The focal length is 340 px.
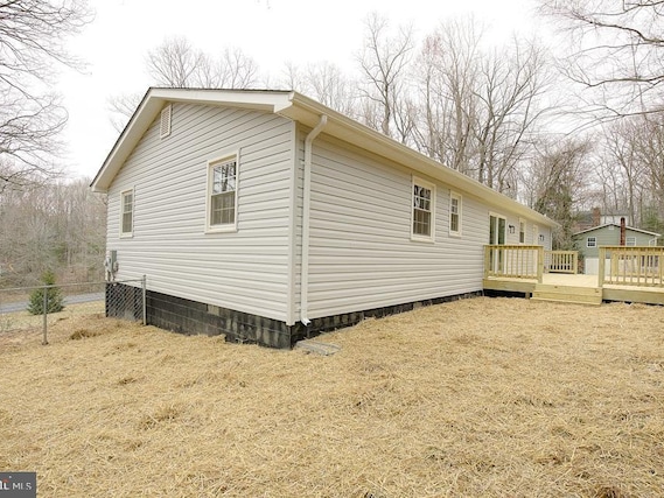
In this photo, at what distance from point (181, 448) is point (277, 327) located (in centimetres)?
232

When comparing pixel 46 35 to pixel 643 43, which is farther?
pixel 643 43

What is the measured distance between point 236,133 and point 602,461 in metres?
5.54

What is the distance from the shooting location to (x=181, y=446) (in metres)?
2.32

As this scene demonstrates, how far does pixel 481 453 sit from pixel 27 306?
1968 cm

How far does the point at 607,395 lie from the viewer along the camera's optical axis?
2814 mm

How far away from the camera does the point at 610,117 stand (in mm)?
9041

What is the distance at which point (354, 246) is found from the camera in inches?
212

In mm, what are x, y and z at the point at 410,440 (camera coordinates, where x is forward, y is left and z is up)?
(2275, -517, -1267)

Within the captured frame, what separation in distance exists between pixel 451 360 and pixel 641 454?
1.84 meters

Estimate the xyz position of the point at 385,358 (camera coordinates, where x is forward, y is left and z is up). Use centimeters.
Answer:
(390, -61, -124)

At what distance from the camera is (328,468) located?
6.59ft

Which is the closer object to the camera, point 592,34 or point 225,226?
point 225,226

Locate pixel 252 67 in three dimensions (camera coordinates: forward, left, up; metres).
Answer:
(18.93, 4.40, 10.09)

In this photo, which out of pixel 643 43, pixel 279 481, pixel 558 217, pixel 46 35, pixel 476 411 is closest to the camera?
pixel 279 481

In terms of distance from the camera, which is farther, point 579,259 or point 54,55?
point 579,259

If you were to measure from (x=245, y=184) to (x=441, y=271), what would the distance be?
16.0 feet

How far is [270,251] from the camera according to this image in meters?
4.70

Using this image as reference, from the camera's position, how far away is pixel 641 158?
64.2ft

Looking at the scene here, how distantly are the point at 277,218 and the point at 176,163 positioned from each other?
3.61m

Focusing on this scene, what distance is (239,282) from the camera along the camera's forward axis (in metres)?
5.19

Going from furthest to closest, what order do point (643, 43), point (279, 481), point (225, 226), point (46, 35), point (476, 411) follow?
point (643, 43), point (46, 35), point (225, 226), point (476, 411), point (279, 481)

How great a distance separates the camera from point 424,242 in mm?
7150
